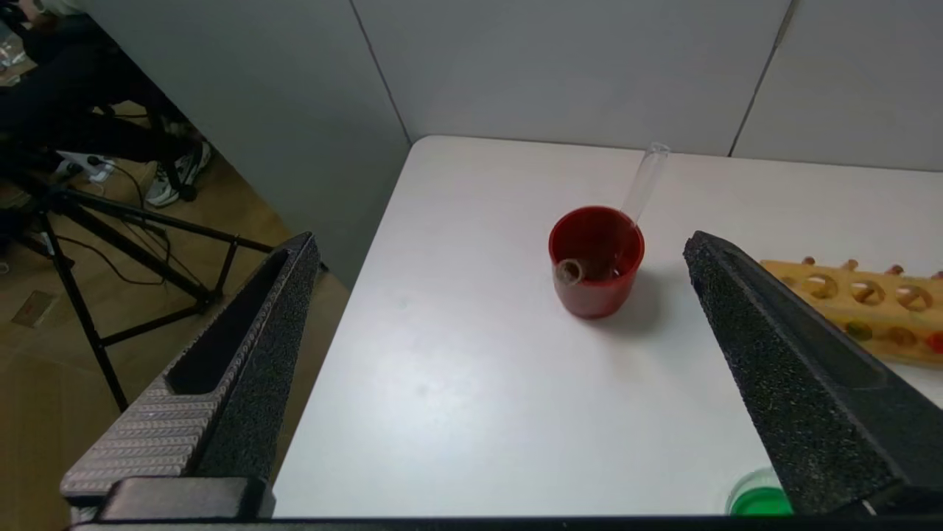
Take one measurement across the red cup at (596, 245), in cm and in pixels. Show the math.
True size ≈ 10.3 cm
Opposite edges: (590, 206), (607, 315)
Size in the image = √((607 - 590)² + (315 - 206)²) = 110 px
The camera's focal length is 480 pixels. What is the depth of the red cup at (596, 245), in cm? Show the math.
Distance = focal length × true size / size in the image = 480 × 10.3 / 110 = 44.9 cm
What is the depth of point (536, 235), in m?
0.55
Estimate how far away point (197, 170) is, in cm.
192.4
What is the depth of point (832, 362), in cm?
7.9
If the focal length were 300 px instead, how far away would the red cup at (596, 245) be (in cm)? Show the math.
Distance = focal length × true size / size in the image = 300 × 10.3 / 110 = 28.1 cm
